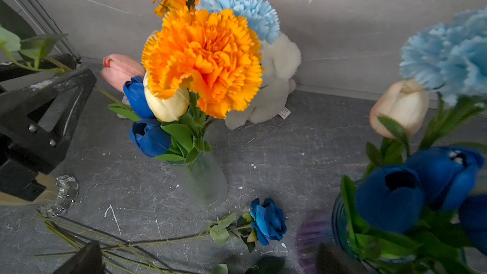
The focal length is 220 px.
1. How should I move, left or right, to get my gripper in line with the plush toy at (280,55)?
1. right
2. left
1. right
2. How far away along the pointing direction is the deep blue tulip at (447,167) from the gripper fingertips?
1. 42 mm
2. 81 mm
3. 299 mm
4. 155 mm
1. 42 mm
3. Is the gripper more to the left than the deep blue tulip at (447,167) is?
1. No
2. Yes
2. Yes
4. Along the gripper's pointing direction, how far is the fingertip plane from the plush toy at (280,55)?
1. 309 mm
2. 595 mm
1. 309 mm
